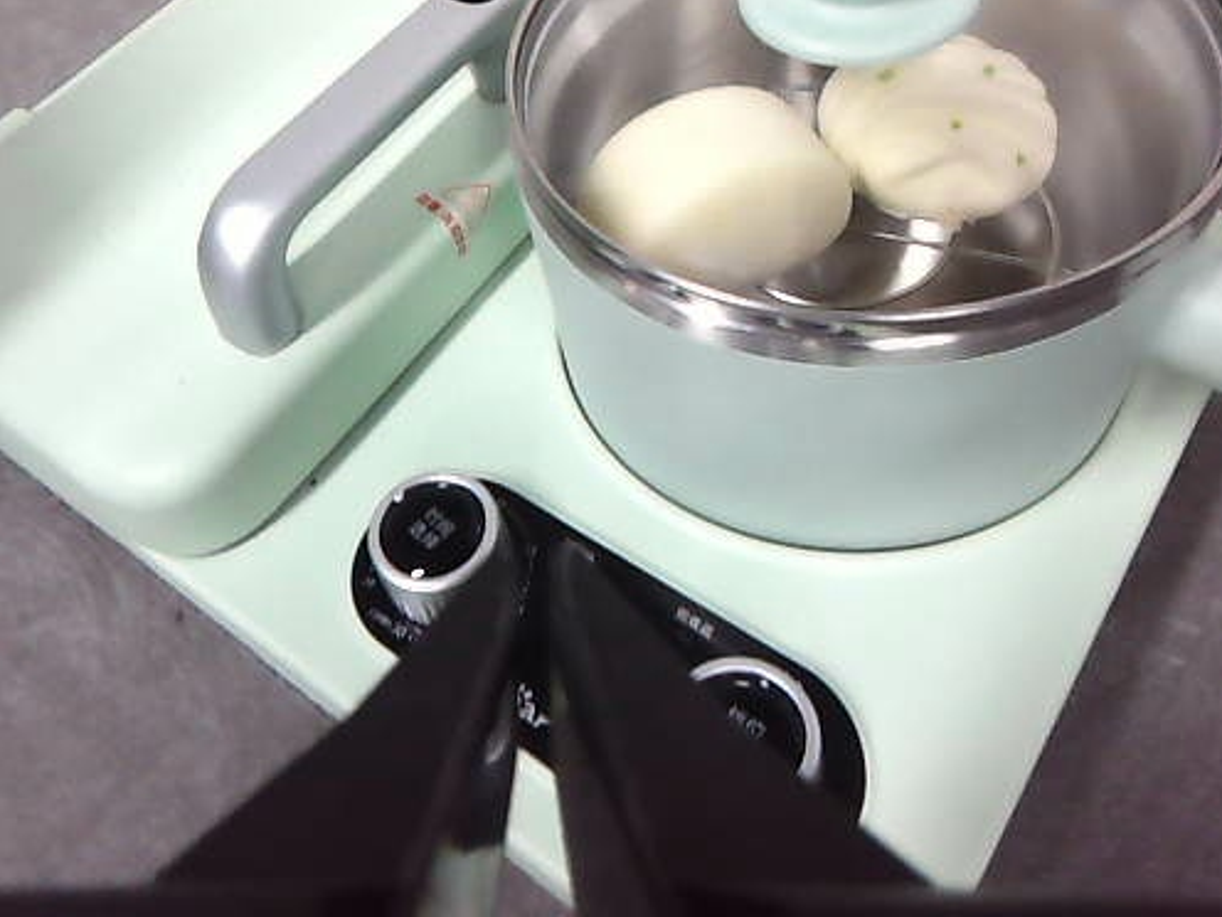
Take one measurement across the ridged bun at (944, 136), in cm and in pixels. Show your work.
Actual size ≈ 4.9 cm
Endpoints: (846, 164), (1050, 107)
Size in the image = √((1050 - 846)² + (164 - 107)²) = 212 px
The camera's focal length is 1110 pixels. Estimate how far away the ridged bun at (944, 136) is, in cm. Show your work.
Depth = focal length × actual size / size in the image = 1110 × 4.9 / 212 = 25.7 cm
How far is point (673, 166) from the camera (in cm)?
26.0
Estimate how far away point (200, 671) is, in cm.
33.6
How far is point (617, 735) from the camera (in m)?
0.083
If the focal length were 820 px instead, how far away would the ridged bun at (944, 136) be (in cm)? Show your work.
Depth = focal length × actual size / size in the image = 820 × 4.9 / 212 = 19.0 cm
